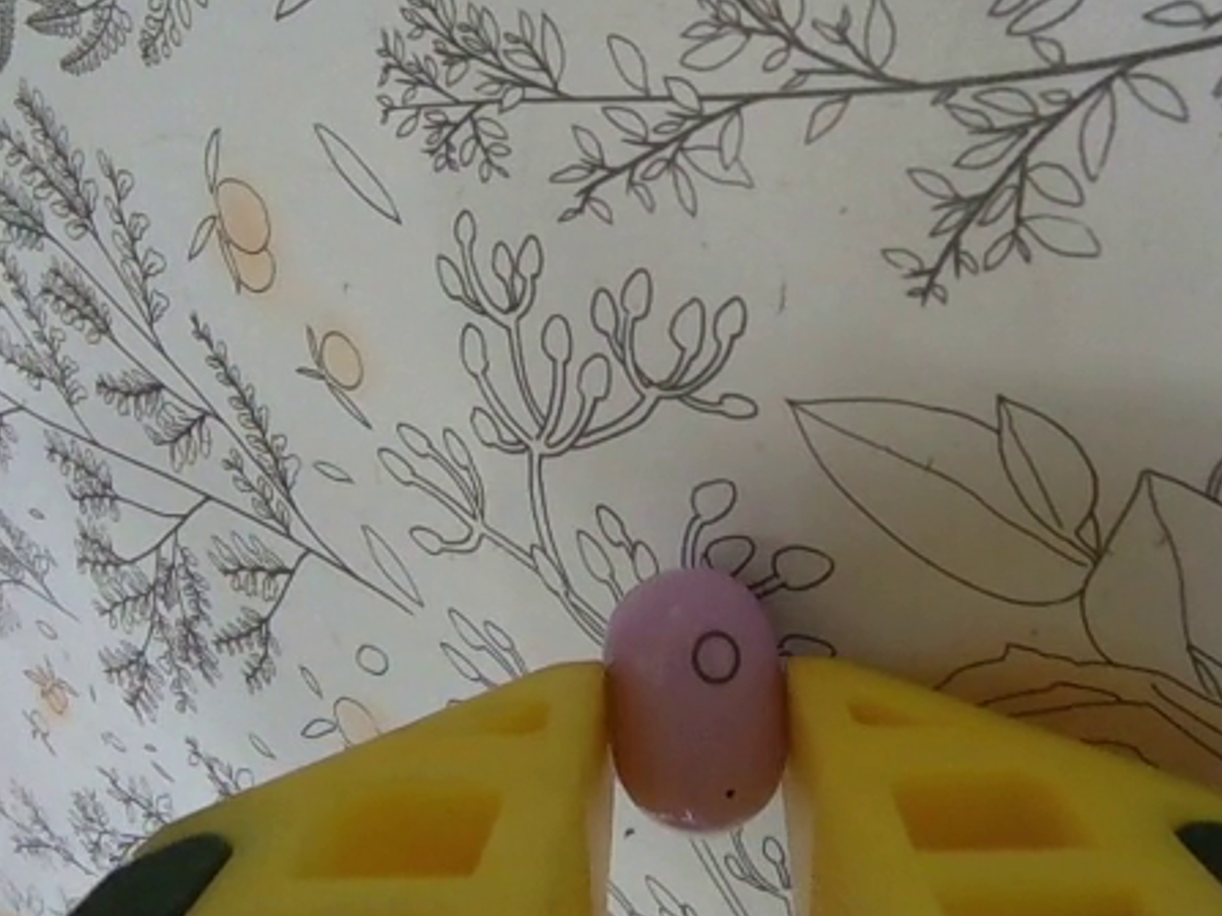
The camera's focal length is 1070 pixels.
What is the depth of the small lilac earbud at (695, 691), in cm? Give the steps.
Physical size ~ 2.1 cm
Edge pixels: (687, 570), (706, 829)
Size in pixels = sqrt((706 - 687)**2 + (829 - 570)**2) = 260 px
Depth = focal length * physical size / size in pixels = 1070 * 2.1 / 260 = 8.6 cm
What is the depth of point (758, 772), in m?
0.09
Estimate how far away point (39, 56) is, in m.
0.14
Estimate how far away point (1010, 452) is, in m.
0.08
